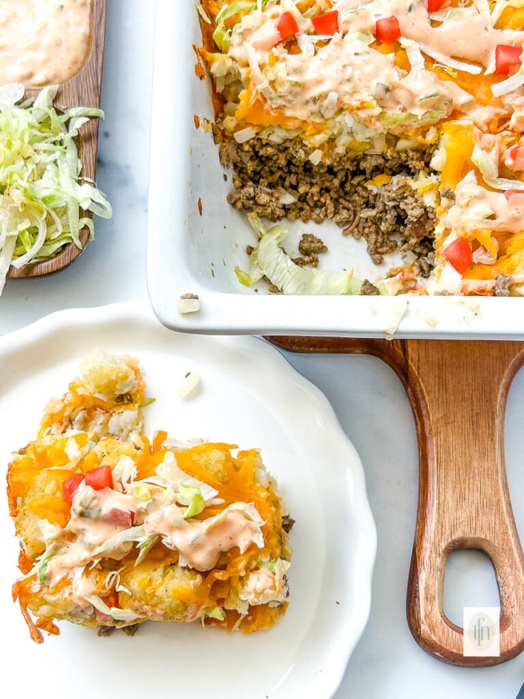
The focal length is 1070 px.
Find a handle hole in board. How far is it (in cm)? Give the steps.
Position in the image: (468, 583)
Opposite edges: (460, 626), (475, 549)
Apparent size = sqrt((475 - 460)**2 + (626 - 549)**2) = 78 px
Actual size ~ 3.7 cm
Distance = focal length * actual size / apparent size = 1070 * 3.7 / 78 = 50.8 cm
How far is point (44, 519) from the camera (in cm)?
43.5
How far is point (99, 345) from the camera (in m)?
0.507
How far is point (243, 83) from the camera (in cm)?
49.8
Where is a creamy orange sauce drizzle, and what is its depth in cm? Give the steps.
Position in the image: (153, 523)
Opposite edges: (55, 533), (258, 527)
Apparent size = sqrt((258 - 55)**2 + (533 - 527)**2) = 203 px
Actual size ~ 8.1 cm
Distance = focal length * actual size / apparent size = 1070 * 8.1 / 203 = 42.7 cm
